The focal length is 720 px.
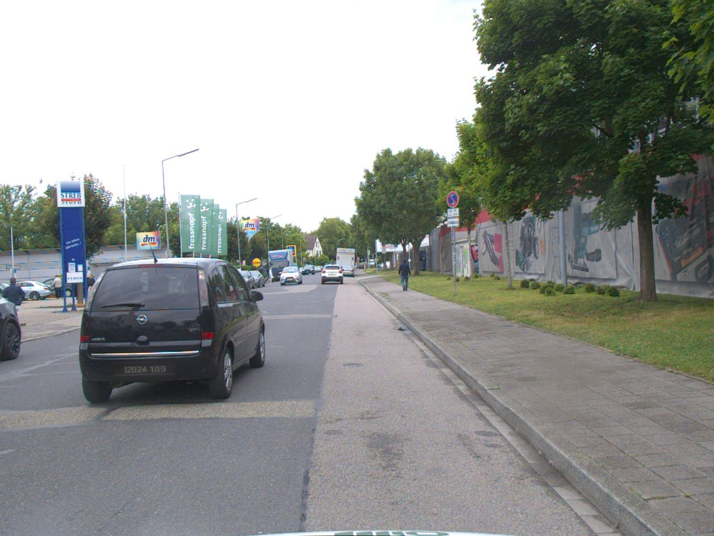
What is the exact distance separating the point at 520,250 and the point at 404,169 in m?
23.6

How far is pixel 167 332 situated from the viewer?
7.53m

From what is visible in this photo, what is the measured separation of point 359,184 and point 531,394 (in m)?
55.8

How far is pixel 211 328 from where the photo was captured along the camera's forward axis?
7.74 metres

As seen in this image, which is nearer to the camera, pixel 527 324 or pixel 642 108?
pixel 642 108

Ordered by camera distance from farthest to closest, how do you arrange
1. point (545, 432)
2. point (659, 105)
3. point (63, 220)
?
point (63, 220) > point (659, 105) > point (545, 432)

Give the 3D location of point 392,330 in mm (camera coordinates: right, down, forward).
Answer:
(848, 1430, 17387)

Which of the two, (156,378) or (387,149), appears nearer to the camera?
(156,378)

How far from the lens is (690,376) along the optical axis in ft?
26.1

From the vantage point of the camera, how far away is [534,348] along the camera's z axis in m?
11.2

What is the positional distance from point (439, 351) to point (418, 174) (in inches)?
1826

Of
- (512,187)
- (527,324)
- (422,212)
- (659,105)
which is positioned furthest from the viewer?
(422,212)

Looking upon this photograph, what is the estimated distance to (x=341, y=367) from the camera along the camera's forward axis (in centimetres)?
1076

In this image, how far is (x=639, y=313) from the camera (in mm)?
14519

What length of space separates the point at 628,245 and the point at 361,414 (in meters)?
17.7

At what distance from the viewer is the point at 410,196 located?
57.6 metres

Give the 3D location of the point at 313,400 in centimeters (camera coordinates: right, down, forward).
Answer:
(-50, 143, 817)

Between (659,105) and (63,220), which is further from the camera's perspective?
(63,220)

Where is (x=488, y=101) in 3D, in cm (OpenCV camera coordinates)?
(303, -364, 1651)

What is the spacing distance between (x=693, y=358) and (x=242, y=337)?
549cm

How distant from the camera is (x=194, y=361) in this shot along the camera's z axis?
7592 millimetres

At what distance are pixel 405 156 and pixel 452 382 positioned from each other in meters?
51.4

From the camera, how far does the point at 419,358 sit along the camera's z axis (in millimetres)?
12128
